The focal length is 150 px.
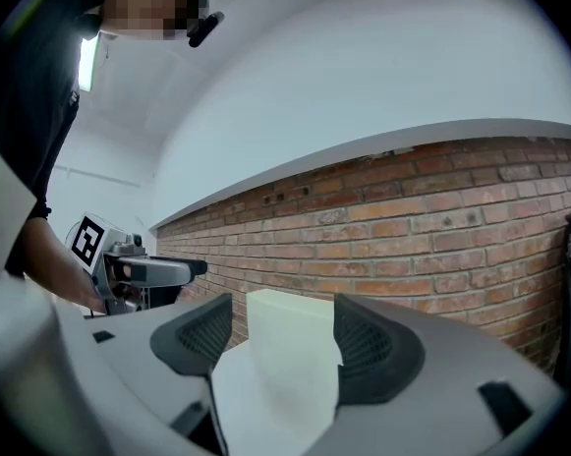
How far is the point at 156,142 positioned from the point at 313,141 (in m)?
3.200

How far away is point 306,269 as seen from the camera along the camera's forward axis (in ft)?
1.762

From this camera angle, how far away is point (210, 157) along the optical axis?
0.754m

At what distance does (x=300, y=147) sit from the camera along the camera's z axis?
42.8 cm

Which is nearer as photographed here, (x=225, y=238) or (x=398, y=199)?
(x=398, y=199)

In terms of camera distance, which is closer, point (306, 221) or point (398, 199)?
point (398, 199)

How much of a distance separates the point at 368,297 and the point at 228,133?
95.6 centimetres

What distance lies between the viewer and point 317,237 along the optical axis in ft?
1.722

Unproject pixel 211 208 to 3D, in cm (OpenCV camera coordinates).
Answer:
(-50.6, -13.1, 94.8)

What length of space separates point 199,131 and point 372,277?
4.742 ft

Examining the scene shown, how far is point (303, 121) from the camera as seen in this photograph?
430mm

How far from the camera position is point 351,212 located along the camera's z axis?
46.9 cm

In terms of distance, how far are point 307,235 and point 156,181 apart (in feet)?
8.084

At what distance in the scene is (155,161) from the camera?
6.491ft

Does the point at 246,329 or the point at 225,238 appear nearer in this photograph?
the point at 246,329

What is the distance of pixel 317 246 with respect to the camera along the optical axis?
0.522 m

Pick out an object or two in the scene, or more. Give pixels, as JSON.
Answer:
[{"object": "block", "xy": [292, 333]}]

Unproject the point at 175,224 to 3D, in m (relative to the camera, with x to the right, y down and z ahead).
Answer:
(-1.197, -0.032, 1.388)
